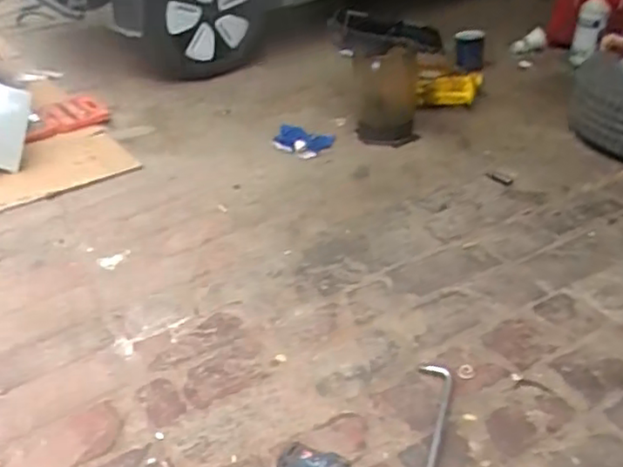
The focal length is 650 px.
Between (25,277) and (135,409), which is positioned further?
(25,277)

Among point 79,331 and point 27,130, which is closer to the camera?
point 79,331

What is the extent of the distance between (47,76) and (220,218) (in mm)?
1424

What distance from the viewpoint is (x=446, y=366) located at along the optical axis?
1091 mm

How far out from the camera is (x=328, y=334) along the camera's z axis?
1.208 m

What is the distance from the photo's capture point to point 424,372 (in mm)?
1089

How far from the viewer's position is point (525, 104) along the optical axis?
178.7 cm

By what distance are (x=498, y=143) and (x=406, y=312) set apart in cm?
62.4

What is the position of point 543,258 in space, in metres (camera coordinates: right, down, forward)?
(0.455, 0.049, 1.302)

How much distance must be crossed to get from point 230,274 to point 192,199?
1.157 ft

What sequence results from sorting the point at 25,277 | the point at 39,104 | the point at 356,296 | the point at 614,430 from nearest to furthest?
the point at 614,430 → the point at 356,296 → the point at 25,277 → the point at 39,104

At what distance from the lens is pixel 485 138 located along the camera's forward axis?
1.680 meters

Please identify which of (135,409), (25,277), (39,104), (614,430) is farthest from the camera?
(39,104)

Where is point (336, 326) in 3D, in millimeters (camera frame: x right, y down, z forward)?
(47, 175, 1235)

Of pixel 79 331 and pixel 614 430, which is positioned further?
pixel 79 331

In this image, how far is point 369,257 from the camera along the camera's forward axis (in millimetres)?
1408

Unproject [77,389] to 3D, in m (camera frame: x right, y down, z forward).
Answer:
(-0.423, 0.283, 1.167)

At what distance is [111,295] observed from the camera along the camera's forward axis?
1.383m

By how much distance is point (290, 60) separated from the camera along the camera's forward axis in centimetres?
224.3

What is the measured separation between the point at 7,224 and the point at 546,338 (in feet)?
4.449

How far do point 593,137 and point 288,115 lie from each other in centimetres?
85.6

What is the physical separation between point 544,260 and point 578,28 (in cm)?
94.7

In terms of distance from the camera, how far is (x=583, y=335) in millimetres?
1118
